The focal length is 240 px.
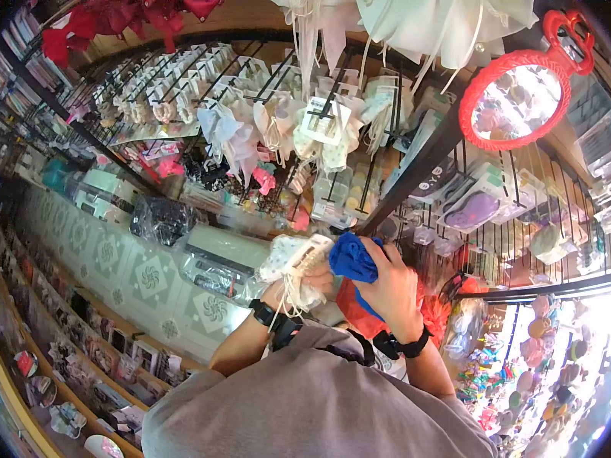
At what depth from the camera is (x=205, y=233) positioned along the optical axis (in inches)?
34.29

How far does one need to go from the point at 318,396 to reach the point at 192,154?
2.560 feet

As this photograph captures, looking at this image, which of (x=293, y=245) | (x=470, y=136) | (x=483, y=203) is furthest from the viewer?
(x=483, y=203)

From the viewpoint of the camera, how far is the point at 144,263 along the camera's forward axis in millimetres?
1389

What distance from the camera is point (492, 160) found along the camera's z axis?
365mm

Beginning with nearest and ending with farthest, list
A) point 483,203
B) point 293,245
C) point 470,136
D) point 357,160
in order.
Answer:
1. point 470,136
2. point 293,245
3. point 483,203
4. point 357,160

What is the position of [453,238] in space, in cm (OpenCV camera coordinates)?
(48.3, 2.7, 66.1)

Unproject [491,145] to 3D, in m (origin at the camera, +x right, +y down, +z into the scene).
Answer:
(0.264, -0.121, 0.242)

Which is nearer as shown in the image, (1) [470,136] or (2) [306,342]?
(1) [470,136]

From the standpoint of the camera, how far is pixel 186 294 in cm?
134.4

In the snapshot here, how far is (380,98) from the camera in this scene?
0.417 metres

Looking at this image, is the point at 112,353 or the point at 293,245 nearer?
the point at 293,245

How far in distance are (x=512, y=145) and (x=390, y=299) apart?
0.315 m

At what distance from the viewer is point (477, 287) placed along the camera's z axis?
105.7 centimetres

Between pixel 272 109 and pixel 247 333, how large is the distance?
0.426 meters

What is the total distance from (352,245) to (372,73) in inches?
15.92

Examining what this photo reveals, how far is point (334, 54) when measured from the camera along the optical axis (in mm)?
287

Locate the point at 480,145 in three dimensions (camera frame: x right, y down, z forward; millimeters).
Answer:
(242, -117, 243)

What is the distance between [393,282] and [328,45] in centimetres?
38.1

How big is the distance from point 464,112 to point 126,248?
1949 mm

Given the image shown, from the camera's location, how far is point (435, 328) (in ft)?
3.699

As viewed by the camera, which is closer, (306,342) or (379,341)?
(379,341)

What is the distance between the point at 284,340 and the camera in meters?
0.406
